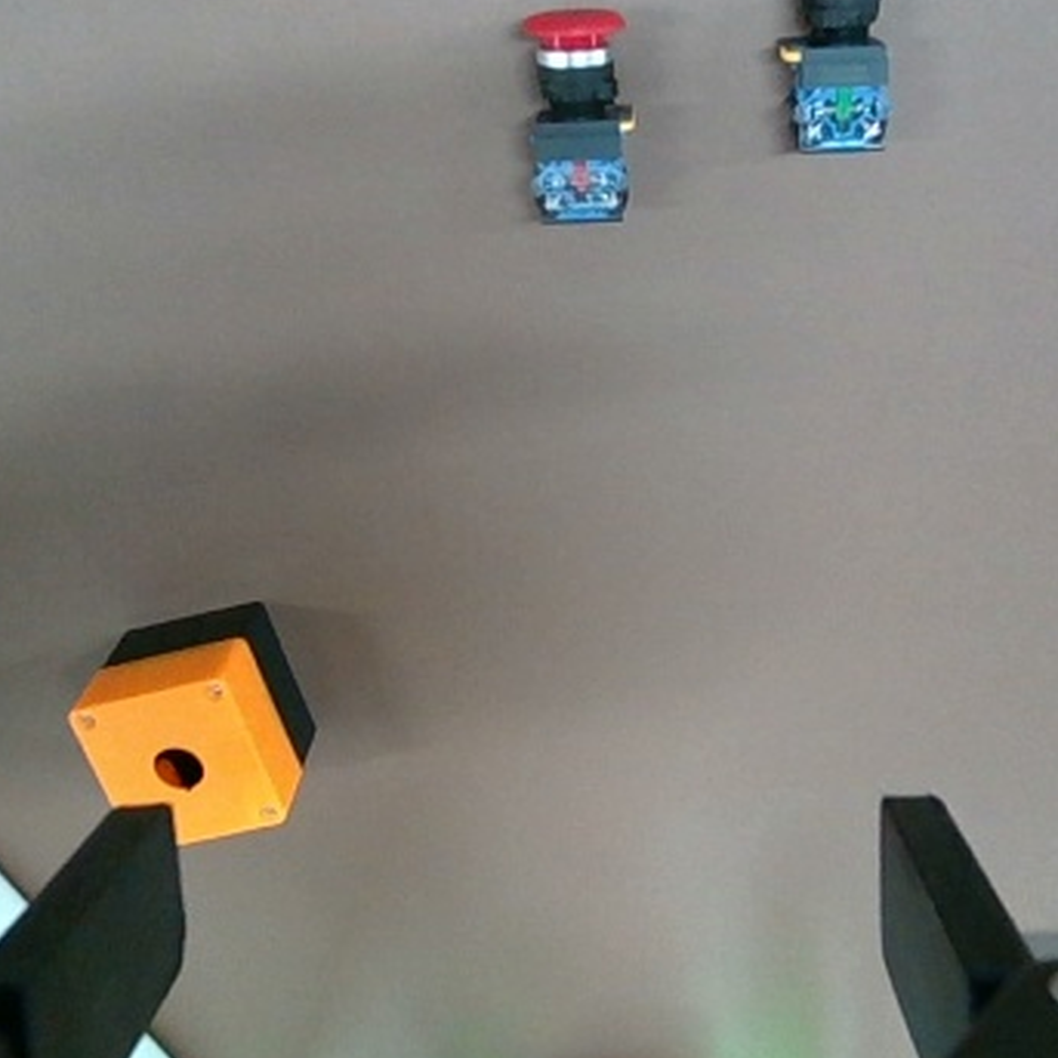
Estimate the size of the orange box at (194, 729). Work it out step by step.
Actual span: about 10.0 cm
Edges: (151, 628), (238, 832)
Span in the image = sqrt((238 - 151)^2 + (832 - 628)^2) = 222 px
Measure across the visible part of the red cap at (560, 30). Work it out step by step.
Actual span: about 3.3 cm
Edges: (525, 30), (615, 30)
Span in the image = 615 - 525 = 90 px
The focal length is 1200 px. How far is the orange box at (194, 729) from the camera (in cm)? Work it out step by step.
Depth = focal length * actual span / span in the image = 1200 * 10.0 / 222 = 54.1 cm
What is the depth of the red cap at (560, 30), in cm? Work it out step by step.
Depth = focal length * actual span / span in the image = 1200 * 3.3 / 90 = 44.0 cm
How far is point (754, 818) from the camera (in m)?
0.590
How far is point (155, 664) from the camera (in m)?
0.517
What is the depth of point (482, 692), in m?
0.565
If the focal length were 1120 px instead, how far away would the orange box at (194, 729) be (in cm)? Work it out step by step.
Depth = focal length * actual span / span in the image = 1120 * 10.0 / 222 = 50.5 cm
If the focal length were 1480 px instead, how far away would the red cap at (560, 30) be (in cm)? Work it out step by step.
Depth = focal length * actual span / span in the image = 1480 * 3.3 / 90 = 54.3 cm
